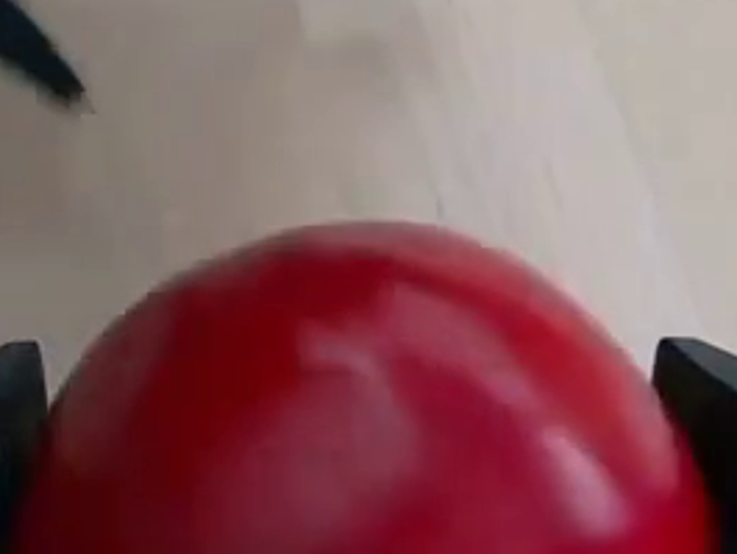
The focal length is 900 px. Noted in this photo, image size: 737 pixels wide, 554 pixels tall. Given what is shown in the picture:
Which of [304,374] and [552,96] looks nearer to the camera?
[304,374]

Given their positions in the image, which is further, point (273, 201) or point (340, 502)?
point (273, 201)

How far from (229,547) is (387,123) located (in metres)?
0.093

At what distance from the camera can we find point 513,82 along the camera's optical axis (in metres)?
0.154

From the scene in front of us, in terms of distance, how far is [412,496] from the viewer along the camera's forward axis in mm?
74

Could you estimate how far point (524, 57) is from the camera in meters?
0.156

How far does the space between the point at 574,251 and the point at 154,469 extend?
0.086m

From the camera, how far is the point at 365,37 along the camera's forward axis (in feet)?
0.519

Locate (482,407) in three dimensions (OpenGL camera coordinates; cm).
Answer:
(0.9, -1.1, -7.8)

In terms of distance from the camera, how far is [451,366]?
0.080m

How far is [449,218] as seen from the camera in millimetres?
146

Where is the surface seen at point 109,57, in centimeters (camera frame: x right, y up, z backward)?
(-4.7, 4.0, -15.9)

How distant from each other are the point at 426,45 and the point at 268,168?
0.035 meters

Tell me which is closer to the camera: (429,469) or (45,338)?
(429,469)

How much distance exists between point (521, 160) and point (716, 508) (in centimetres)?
6.7

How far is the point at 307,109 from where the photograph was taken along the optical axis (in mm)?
154

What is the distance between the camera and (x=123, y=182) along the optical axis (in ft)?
0.492

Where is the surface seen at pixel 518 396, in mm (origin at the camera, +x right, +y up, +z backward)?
(13, -10, -80)

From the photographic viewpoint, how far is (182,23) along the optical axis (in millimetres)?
161

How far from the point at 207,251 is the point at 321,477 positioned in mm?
77

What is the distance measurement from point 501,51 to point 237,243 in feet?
0.183
